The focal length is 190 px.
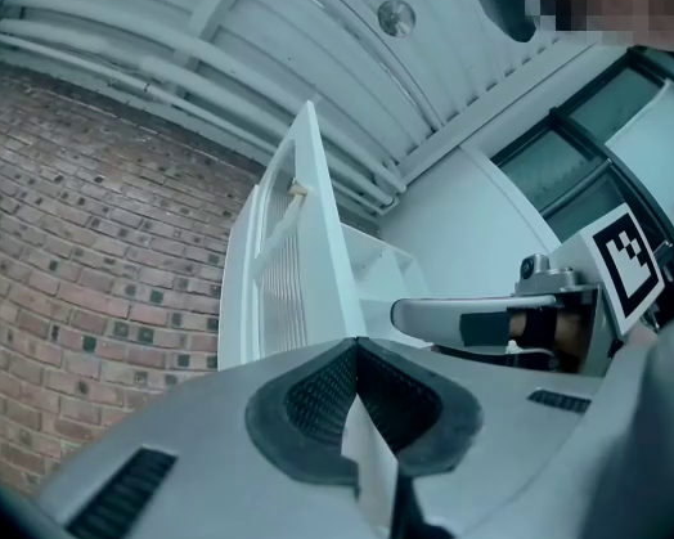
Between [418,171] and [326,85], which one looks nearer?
[326,85]

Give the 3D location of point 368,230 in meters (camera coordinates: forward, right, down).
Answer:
(1.621, 0.270, -0.330)

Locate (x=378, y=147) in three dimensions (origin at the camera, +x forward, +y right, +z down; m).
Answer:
(1.416, 0.345, -1.029)

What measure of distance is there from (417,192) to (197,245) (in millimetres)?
1607

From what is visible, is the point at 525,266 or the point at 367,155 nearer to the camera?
the point at 525,266

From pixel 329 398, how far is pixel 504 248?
4.498ft

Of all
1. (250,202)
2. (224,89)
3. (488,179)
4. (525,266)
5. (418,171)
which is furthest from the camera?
(418,171)

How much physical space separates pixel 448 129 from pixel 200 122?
5.884 feet

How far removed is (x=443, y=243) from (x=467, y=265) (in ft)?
0.805

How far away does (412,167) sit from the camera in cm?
146.8

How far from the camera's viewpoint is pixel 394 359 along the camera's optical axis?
0.277 feet

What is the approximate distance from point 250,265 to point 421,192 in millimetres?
1555

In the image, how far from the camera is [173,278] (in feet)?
1.723

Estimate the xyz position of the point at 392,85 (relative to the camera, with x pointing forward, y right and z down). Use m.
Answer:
(0.966, 0.374, -1.276)

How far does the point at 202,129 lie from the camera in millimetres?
791

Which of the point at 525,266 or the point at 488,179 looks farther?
the point at 488,179

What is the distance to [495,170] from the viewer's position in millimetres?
1012

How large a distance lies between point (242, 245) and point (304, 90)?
1201mm

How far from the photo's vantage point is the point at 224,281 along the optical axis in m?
0.572

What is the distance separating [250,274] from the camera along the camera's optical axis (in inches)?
15.22

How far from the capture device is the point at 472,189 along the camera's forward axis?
1151mm

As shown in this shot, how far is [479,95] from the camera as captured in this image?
978mm

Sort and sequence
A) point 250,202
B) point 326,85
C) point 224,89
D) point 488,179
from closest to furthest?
point 250,202 < point 224,89 < point 326,85 < point 488,179
